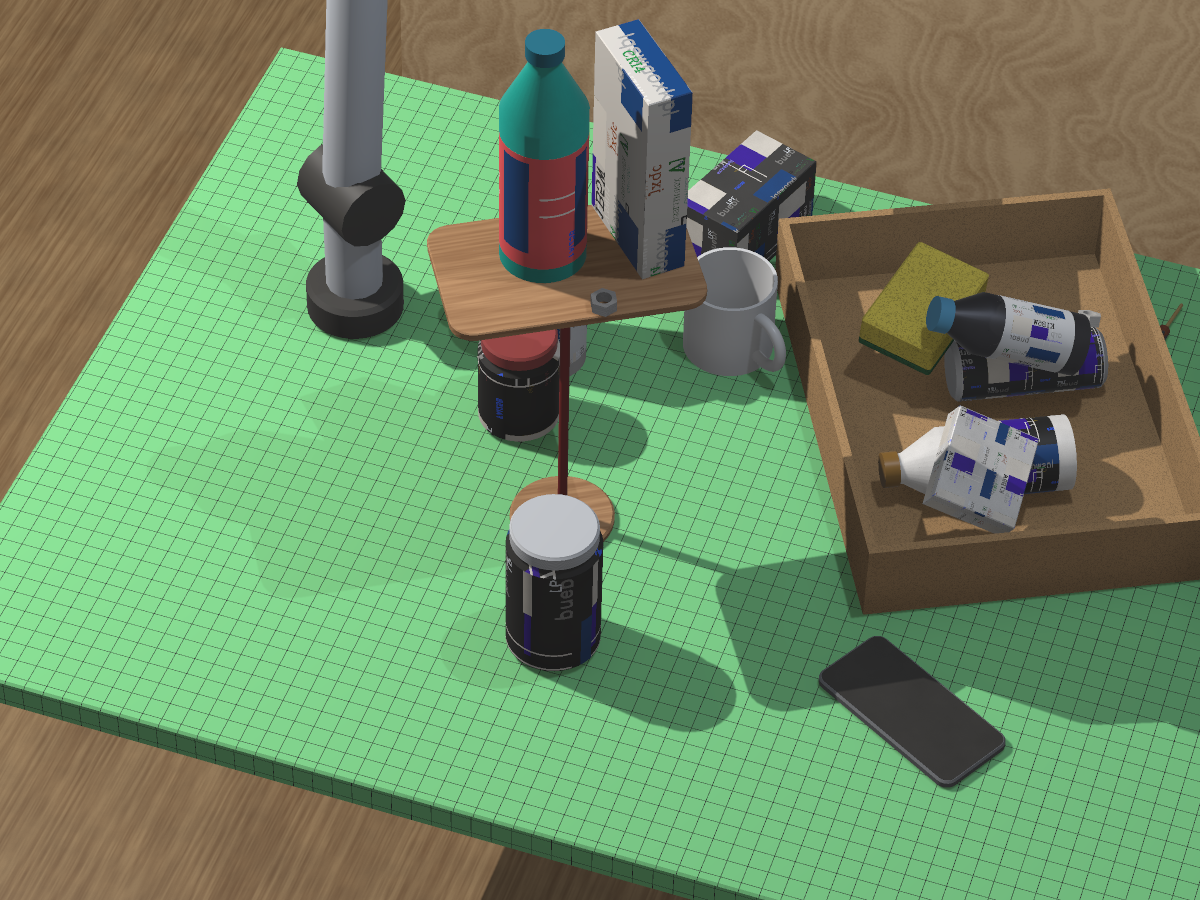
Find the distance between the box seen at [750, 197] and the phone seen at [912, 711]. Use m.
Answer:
0.55 meters
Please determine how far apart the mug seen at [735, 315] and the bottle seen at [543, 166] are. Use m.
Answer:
0.43 meters
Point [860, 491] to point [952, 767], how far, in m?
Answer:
0.25 meters
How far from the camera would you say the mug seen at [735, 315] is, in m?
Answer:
3.28 meters
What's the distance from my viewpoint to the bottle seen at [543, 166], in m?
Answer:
2.90 meters
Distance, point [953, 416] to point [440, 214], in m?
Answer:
0.57 meters
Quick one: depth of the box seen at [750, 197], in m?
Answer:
3.38 meters
